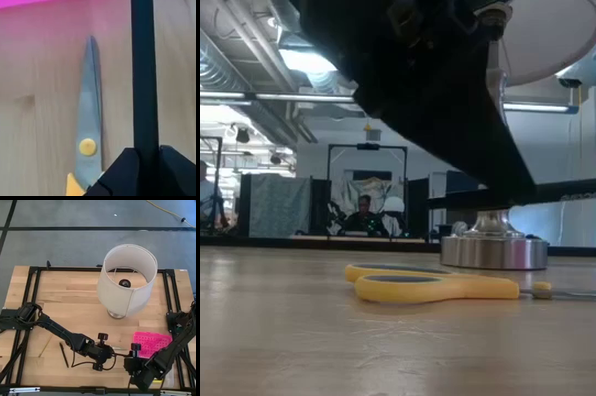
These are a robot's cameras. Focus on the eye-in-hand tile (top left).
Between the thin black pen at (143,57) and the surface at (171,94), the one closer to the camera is the thin black pen at (143,57).
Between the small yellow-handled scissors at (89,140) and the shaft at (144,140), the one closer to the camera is the shaft.
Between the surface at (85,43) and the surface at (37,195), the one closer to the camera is the surface at (37,195).
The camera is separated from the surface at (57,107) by 18.7 centimeters.
